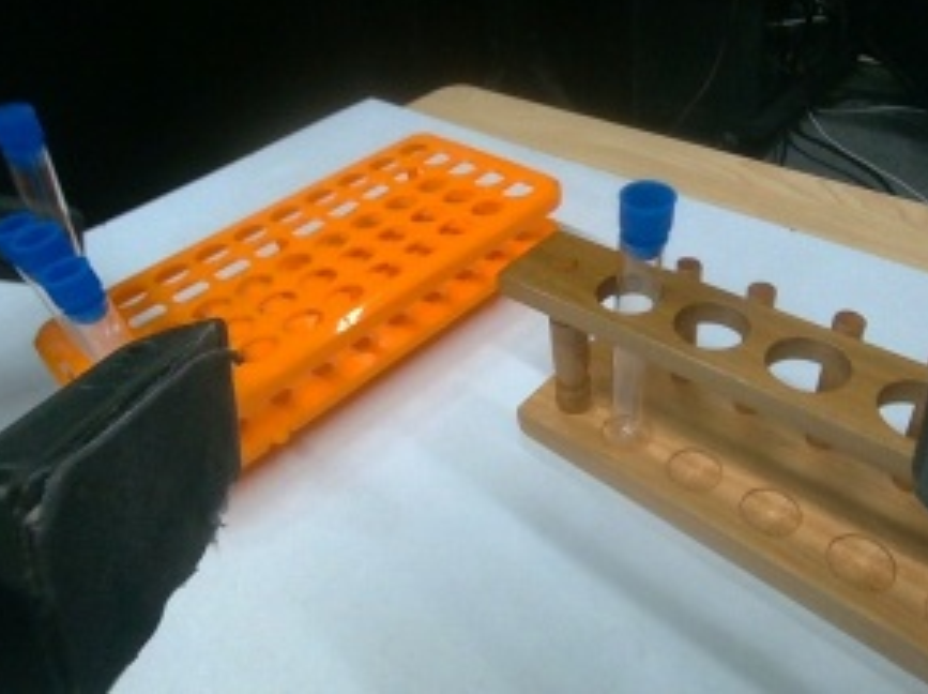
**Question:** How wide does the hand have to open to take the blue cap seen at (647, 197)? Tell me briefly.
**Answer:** Somewhere near 0.6 inches.

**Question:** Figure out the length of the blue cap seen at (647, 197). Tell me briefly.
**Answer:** I'd guess 0.9 inches.

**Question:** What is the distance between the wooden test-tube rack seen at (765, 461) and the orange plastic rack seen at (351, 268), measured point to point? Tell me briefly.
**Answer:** Best guess: 7.8 inches.

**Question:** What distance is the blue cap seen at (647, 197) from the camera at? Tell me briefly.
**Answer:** That's 8.0 inches.

